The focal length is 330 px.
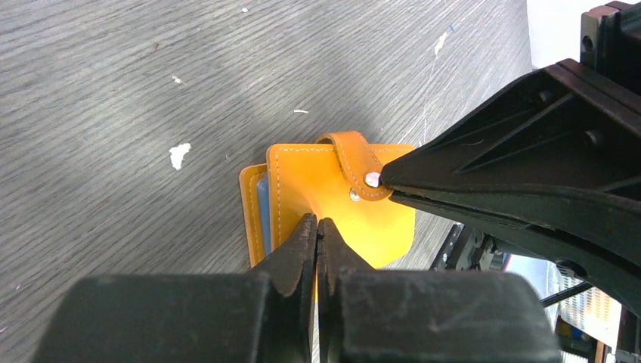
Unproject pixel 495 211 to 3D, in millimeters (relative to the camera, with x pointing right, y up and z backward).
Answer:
(63, -10, -117)

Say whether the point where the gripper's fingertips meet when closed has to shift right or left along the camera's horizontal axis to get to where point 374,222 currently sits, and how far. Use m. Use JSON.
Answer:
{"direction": "right", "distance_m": 0.031}

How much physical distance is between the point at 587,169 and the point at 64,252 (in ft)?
0.542

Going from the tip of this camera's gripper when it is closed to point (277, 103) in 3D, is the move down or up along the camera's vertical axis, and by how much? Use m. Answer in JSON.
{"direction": "up", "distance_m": 0.055}

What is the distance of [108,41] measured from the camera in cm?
10.3

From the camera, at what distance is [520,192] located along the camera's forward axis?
0.104m

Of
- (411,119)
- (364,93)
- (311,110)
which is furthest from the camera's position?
(411,119)

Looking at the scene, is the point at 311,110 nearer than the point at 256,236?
No

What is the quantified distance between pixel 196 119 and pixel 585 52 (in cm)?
14.6

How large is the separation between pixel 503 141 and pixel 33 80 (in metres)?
0.153

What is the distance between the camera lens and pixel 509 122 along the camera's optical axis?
0.445 ft

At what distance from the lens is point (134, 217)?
0.365 feet

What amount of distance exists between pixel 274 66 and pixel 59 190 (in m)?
0.096

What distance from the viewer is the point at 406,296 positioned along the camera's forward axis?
0.033m

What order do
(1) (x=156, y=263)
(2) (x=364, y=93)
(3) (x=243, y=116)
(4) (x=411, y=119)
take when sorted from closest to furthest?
(1) (x=156, y=263) < (3) (x=243, y=116) < (2) (x=364, y=93) < (4) (x=411, y=119)

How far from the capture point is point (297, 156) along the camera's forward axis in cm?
14.4

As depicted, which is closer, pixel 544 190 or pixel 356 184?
pixel 544 190

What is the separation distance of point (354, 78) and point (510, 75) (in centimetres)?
31.9

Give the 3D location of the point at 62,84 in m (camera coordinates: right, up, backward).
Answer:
(-0.076, 0.029, -0.095)

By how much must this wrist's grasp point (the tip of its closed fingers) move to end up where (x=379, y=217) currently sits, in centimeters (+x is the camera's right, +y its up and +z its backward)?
(3.5, 0.0, -2.8)

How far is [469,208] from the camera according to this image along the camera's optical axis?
12.9 cm

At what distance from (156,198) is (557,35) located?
1.877 ft

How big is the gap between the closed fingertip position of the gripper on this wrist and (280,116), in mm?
52

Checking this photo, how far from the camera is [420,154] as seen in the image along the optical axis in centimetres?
15.1

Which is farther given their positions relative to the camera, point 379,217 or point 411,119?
point 411,119

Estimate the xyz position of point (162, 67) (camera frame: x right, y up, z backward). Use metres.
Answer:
(-0.056, 0.041, -0.115)

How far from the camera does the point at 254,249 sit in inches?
5.65
